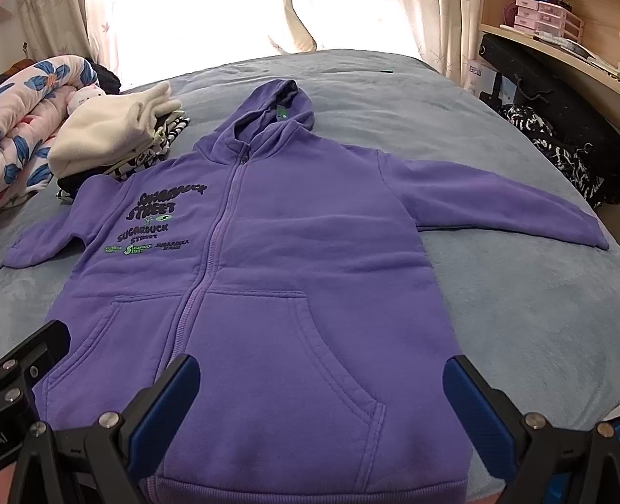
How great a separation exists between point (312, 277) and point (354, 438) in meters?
0.171

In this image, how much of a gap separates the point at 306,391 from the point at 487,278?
0.241 metres

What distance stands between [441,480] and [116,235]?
0.505 metres

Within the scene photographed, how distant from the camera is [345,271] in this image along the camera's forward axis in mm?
312

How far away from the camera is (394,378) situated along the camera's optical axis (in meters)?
0.209

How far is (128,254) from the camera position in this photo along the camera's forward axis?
358 millimetres

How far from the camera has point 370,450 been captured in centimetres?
16.6

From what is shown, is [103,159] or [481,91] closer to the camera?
[103,159]

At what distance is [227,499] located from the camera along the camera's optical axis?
0.144m

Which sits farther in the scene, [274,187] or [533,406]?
[274,187]

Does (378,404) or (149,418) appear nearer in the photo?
(149,418)

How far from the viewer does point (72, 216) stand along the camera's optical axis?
1.301 feet

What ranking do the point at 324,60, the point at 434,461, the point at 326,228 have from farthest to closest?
the point at 324,60 → the point at 326,228 → the point at 434,461

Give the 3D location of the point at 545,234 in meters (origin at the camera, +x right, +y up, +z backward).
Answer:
(0.350, 0.032, -0.335)

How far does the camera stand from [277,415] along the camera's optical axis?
19.2 centimetres

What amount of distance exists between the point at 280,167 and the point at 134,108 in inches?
13.47

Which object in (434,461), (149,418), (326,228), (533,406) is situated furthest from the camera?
(326,228)

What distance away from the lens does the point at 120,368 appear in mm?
227

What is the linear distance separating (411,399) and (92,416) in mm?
283

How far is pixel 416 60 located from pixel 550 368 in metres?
1.277

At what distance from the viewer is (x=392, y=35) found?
1.079m

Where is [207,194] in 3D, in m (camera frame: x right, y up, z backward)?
(-0.162, 0.093, -0.441)

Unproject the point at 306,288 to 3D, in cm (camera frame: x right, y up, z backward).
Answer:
(-0.3, -3.7, -29.8)
